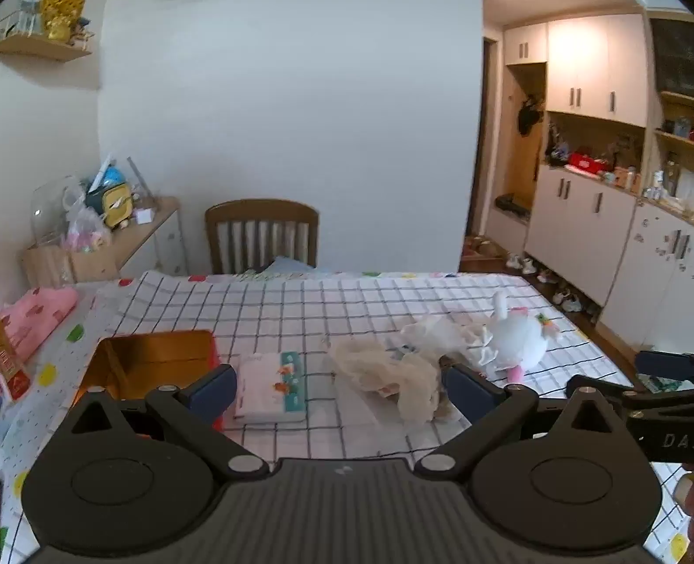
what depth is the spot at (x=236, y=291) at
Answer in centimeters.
64.0cm
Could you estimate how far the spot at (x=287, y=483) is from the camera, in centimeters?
5.2cm
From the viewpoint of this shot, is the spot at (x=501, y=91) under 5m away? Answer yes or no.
yes
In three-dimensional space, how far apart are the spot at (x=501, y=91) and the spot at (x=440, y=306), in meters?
2.998m
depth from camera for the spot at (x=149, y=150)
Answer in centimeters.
106.4cm
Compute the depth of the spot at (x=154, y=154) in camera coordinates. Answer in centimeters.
107.6cm
